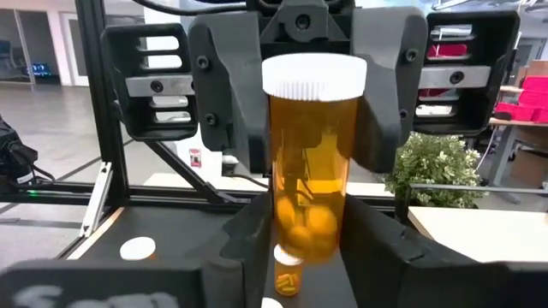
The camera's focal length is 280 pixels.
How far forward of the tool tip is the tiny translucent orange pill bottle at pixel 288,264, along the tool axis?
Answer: 21.3 cm.
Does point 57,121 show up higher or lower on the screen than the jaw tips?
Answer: Higher.
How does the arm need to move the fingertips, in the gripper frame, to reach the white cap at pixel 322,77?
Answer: Right by 0.1 cm / up by 5.0 cm / back by 2.7 cm.
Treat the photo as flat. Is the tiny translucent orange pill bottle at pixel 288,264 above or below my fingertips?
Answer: Below.
